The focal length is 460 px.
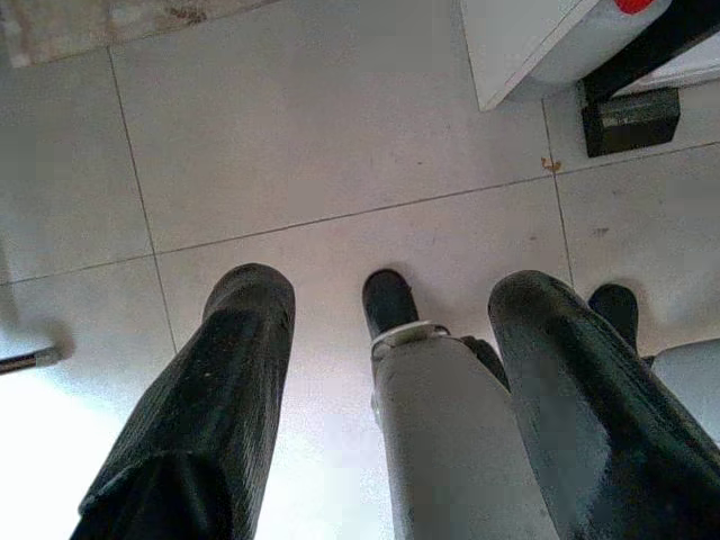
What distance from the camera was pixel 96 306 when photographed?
0.650 metres

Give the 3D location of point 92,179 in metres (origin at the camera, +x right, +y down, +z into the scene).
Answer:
(-0.377, -0.125, 0.637)

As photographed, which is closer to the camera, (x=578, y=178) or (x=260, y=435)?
(x=260, y=435)

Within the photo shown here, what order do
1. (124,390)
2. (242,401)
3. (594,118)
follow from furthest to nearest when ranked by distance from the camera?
(124,390) → (594,118) → (242,401)

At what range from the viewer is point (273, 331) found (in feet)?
0.262

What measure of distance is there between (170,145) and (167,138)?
10 millimetres

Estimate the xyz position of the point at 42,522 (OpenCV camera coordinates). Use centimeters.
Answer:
(-47.2, 37.3, 67.4)

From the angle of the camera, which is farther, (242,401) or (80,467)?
(80,467)

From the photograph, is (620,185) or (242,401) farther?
(620,185)

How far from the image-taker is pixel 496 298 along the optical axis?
4.08 inches

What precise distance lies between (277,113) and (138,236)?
10.22 inches

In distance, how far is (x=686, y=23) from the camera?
0.419 meters

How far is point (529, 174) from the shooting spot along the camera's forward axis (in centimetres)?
63.2

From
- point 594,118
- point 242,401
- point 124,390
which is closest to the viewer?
point 242,401

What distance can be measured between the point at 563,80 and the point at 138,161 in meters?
0.557

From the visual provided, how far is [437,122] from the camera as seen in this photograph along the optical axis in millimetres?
627

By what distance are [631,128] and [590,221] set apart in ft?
0.419

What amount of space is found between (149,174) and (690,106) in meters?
0.748

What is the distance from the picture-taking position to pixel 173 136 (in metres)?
0.631

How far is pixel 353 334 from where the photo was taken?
64.6 centimetres

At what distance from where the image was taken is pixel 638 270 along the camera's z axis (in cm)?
64.1

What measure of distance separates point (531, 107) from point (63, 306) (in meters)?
0.713

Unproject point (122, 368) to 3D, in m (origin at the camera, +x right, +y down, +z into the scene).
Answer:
(-0.346, 0.143, 0.655)
